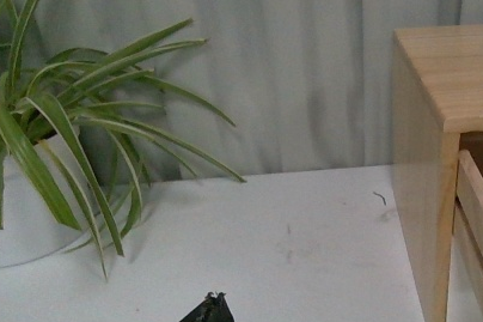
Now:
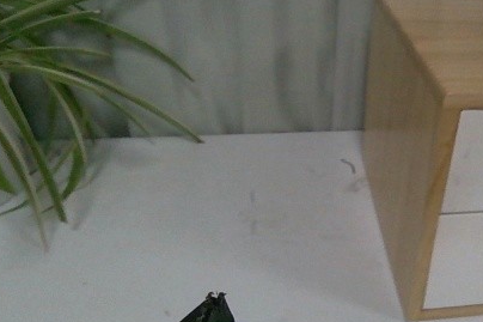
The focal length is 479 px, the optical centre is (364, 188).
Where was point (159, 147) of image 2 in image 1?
[206, 188]
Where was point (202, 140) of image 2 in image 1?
[245, 180]
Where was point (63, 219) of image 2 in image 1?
[121, 254]
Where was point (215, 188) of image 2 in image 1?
[256, 222]
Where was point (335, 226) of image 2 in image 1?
[365, 254]
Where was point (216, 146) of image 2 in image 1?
[257, 185]
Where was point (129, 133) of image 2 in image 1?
[180, 176]
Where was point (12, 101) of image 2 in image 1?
[79, 149]
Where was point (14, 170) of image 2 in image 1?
[81, 210]
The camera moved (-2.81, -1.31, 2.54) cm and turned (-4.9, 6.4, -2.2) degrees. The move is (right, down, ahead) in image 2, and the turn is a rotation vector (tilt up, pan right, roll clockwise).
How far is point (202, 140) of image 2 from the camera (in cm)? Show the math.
Match in image 1: (245, 180)
Lens distortion: small
Without the rotation = (245, 180) rotated by (4.9, -6.4, 2.2) degrees = (187, 132)
Disparity in x = 187 - 202 = -15 px
Pixels from centre = 187 - 364 = -177 px
Depth = (focal length · move right - pixels from centre · move ahead) / disparity = (479 · (-2.81) - (-177) · 2.54) / (-15) = (-1345.99 - (-449.58)) / (-15) = -896.41 / (-15) = 59.8 cm
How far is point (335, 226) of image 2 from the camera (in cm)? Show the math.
Match in image 1: (365, 254)
Lens distortion: small
Without the rotation = (365, 254) rotated by (4.9, -6.4, 2.2) degrees = (310, 212)
Disparity in x = 310 - 335 = -25 px
Pixels from centre = 310 - 364 = -54 px
Depth = (focal length · move right - pixels from centre · move ahead) / disparity = (479 · (-2.81) - (-54) · 2.54) / (-25) = (-1345.99 - (-137.16)) / (-25) = -1208.83 / (-25) = 48.4 cm
